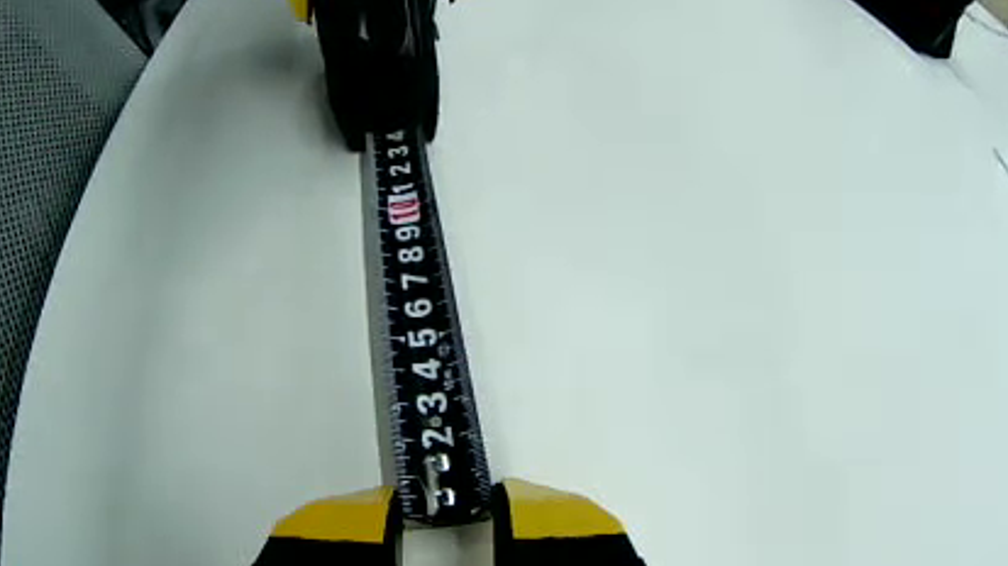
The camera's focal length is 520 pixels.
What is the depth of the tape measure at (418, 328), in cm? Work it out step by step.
True size ~ 2.3 cm
Endpoints: (379, 335), (458, 322)
Size in pixels = sqrt((458 - 379)**2 + (335 - 322)**2) = 80 px
Distance from the camera = focal length * true size / size in pixels = 520 * 2.3 / 80 = 14.9 cm
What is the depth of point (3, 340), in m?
0.174
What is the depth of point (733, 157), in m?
0.199
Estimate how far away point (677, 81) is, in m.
0.233
